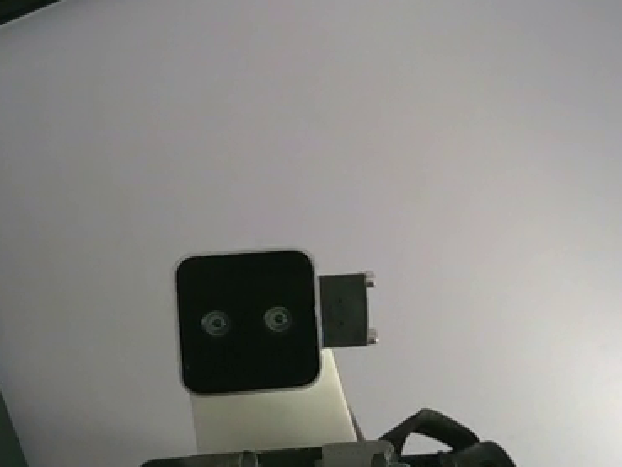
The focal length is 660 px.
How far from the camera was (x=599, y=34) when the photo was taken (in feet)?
2.698

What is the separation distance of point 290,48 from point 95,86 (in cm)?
24.5

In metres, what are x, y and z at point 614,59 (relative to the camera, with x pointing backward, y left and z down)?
(-0.817, -0.372, -0.212)

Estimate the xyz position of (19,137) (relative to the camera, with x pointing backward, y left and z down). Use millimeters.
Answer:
(-810, 356, -116)

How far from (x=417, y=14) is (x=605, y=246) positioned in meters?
0.363

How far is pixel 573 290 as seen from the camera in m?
0.774

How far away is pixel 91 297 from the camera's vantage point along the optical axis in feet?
2.535

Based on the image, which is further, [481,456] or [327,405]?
[481,456]

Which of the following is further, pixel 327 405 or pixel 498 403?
pixel 498 403

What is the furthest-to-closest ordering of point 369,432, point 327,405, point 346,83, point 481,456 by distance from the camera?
point 346,83 → point 369,432 → point 481,456 → point 327,405

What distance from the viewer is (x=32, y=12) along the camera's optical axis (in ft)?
2.752

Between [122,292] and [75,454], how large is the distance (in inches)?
7.57

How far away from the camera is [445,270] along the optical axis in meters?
0.778

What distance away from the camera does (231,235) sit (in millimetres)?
785

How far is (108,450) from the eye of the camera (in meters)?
0.742

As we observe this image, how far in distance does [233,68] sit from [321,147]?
0.147 meters

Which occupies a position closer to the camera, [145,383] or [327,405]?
[327,405]

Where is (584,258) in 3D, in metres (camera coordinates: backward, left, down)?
(-0.780, -0.323, 0.031)

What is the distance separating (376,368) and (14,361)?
422 millimetres

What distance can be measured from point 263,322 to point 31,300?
0.662 meters

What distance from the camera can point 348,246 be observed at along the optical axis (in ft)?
2.564

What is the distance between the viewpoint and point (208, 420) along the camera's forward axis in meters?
0.202

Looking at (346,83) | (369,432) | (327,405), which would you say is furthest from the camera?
(346,83)
